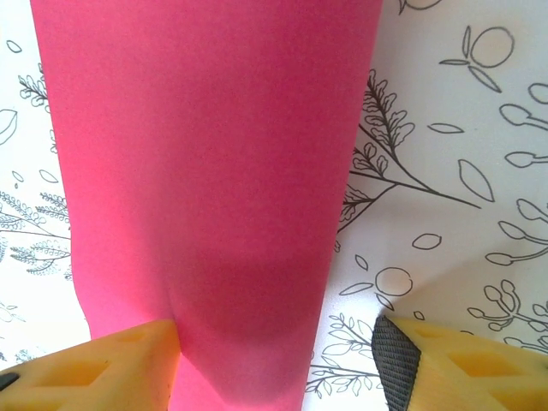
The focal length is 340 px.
| the creased magenta-pink paper sheet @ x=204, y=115 depth along approach from fingertips | 5 mm |
| the creased magenta-pink paper sheet left or right of hand | left |
